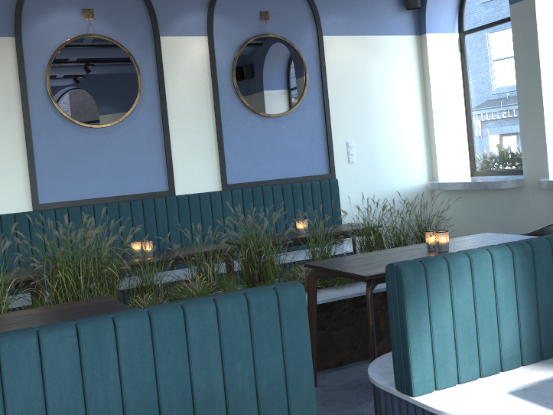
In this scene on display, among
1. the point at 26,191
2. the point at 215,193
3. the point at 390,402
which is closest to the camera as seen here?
the point at 390,402

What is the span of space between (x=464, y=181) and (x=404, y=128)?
0.99 m

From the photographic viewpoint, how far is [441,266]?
260 cm

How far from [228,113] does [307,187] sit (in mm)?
1130

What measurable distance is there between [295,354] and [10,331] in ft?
3.01

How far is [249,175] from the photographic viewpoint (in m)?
6.87

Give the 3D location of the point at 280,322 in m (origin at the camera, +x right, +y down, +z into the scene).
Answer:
(0.01, 0.39, 2.33)

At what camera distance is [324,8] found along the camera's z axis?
23.6ft

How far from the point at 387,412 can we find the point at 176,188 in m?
4.16

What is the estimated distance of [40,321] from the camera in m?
3.11

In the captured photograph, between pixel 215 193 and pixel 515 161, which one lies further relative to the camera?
pixel 515 161

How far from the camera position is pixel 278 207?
6930 mm

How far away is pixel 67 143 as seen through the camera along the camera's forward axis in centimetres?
611

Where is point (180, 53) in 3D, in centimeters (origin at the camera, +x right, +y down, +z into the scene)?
(-93, -150, 654)

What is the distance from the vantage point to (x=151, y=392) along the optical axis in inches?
83.9

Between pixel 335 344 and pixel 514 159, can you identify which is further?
pixel 514 159

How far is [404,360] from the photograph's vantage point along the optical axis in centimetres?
258

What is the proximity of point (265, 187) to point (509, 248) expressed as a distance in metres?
4.25

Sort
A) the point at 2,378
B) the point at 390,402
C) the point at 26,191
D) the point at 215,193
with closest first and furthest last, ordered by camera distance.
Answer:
1. the point at 2,378
2. the point at 390,402
3. the point at 26,191
4. the point at 215,193

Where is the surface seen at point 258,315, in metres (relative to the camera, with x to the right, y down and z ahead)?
(-0.06, 0.36, 2.28)

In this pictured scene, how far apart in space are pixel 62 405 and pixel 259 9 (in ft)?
18.2

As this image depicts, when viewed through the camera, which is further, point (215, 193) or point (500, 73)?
point (500, 73)

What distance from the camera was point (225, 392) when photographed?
7.37 ft
